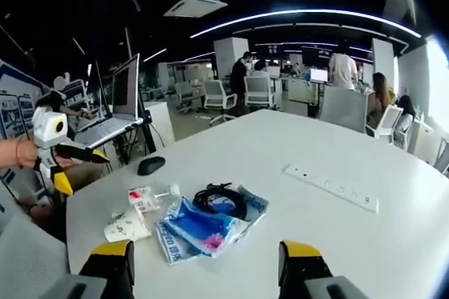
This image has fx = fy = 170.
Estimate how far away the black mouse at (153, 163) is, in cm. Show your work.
Physical size ~ 9.8 cm
Endpoints: (137, 171), (164, 158)
Apparent size = sqrt((164 - 137)**2 + (171 - 158)**2) = 30 px
Distance = focal length * physical size / apparent size = 170 * 9.8 / 30 = 55.5 cm
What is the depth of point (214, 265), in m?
0.24
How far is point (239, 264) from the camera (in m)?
0.23
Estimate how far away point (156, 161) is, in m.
0.54
